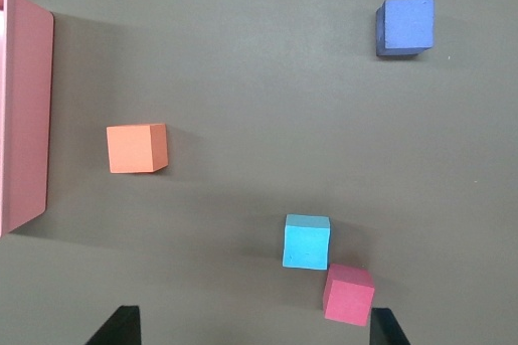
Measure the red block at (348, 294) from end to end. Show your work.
Real size ~ 7.7 cm
Edges: (343, 322), (353, 268)
Size in pixels = sqrt((353 - 343)**2 + (322 - 268)**2) = 55 px
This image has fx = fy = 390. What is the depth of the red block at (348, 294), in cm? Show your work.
Distance = focal length * real size / size in pixels = 390 * 7.7 / 55 = 54.6 cm
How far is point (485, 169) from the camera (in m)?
0.554
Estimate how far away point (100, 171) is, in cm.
58.7
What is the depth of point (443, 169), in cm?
55.8
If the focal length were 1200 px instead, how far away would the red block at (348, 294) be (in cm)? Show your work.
Distance = focal length * real size / size in pixels = 1200 * 7.7 / 55 = 168.0 cm
